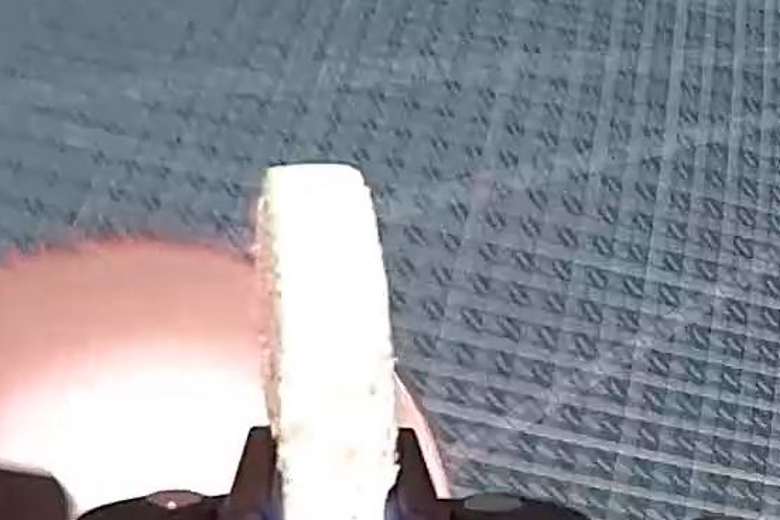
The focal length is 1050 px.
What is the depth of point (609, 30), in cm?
30.5
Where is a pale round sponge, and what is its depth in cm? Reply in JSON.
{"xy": [322, 418], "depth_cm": 11.4}
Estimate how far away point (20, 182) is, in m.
0.276
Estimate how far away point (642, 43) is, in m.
0.303
